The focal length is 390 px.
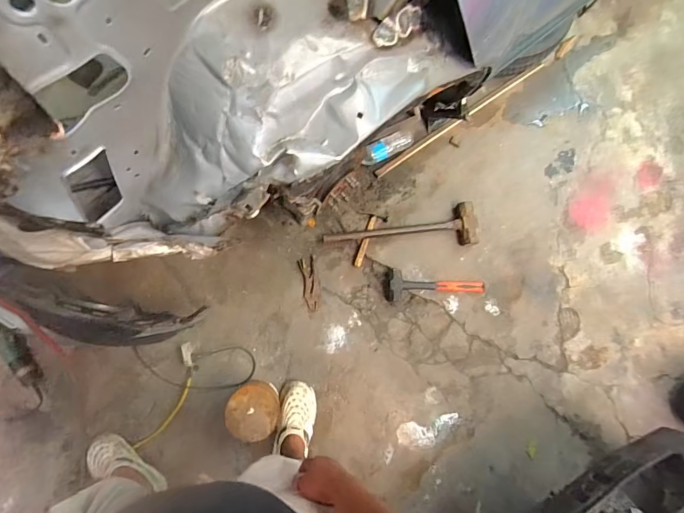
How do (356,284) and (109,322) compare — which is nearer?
(109,322)

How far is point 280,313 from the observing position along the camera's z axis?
1.41 meters

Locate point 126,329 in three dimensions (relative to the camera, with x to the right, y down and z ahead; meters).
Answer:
(-0.552, 0.188, 0.959)

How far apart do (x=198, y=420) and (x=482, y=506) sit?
1034 millimetres

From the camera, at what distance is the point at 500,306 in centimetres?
152.6

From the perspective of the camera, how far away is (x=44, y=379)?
1219mm

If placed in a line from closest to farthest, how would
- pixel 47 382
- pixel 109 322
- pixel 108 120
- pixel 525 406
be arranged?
pixel 108 120 < pixel 109 322 < pixel 47 382 < pixel 525 406

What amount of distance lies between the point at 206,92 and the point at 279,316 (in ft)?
3.14

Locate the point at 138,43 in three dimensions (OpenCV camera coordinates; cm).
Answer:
(-26.4, -27.5, 48.6)

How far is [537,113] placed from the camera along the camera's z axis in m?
1.65

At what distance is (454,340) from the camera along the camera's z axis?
1491mm

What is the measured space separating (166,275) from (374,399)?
2.853 feet

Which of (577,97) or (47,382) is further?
(577,97)

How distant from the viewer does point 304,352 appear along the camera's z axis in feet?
4.57

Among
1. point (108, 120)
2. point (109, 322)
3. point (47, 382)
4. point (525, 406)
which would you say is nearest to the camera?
point (108, 120)

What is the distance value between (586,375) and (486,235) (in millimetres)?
662

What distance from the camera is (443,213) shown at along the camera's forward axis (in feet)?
5.13

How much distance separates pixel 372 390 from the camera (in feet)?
4.63

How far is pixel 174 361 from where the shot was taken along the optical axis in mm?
1289

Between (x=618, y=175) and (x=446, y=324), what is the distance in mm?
918

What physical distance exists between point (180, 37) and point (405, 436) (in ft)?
4.47

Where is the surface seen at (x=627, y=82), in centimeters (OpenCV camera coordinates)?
(112.1, -68.5, 160.7)

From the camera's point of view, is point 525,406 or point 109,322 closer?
point 109,322
